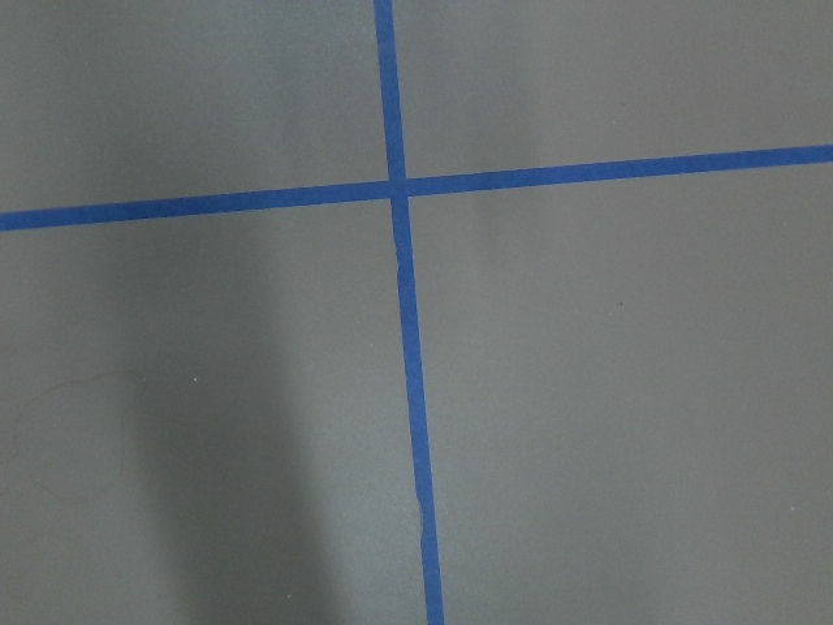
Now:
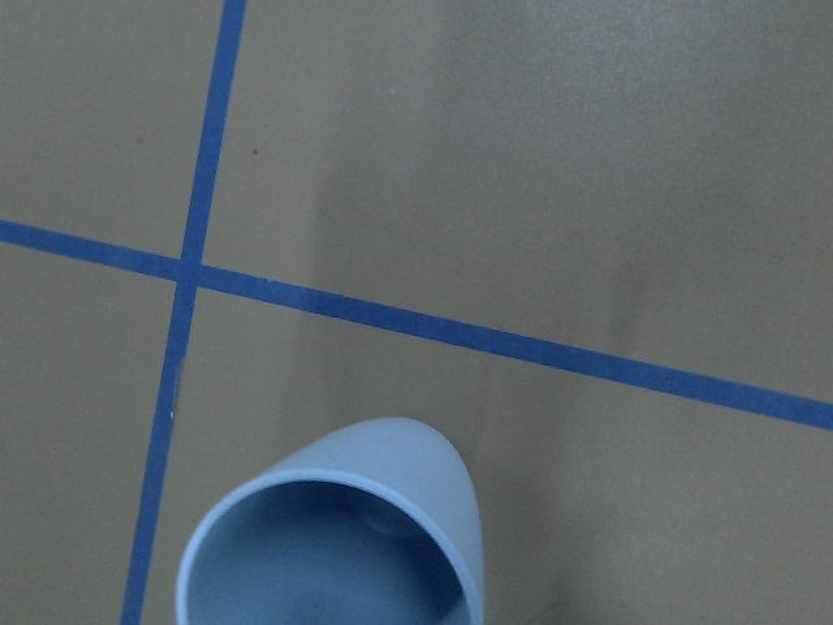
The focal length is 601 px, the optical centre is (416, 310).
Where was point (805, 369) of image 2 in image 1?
[117, 191]
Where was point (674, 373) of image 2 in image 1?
[46, 219]
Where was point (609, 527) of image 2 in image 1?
[48, 331]
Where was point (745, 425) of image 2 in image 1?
[99, 237]
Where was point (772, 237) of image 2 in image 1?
[66, 119]
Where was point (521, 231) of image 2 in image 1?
out of view
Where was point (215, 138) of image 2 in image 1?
out of view
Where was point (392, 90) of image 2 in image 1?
out of view
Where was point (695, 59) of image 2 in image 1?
out of view
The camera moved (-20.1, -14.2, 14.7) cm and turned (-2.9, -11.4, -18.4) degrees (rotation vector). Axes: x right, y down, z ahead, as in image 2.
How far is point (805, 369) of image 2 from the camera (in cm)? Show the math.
Match in image 1: (117, 191)
Lens distortion: small
Without the rotation = (117, 191) rotated by (2.9, 11.4, 18.4) degrees = (303, 103)
Shift in x = 303 - 805 = -502 px
Pixels from centre = 303 - 416 = -113 px
Depth = (focal length · move right - pixels from centre · move ahead) / shift = (601 · (-20.1) - (-113) · 14.7) / (-502) = (-12080.1 - (-1661.1)) / (-502) = -10419 / (-502) = 20.8 cm
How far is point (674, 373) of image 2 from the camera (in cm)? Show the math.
Match in image 1: (46, 219)
Lens distortion: small
Without the rotation = (46, 219) rotated by (2.9, 11.4, 18.4) degrees = (236, 111)
Shift in x = 236 - 674 = -438 px
Pixels from centre = 236 - 416 = -180 px
Depth = (focal length · move right - pixels from centre · move ahead) / shift = (601 · (-20.1) - (-180) · 14.7) / (-438) = (-12080.1 - (-2646)) / (-438) = -9434.1 / (-438) = 21.5 cm
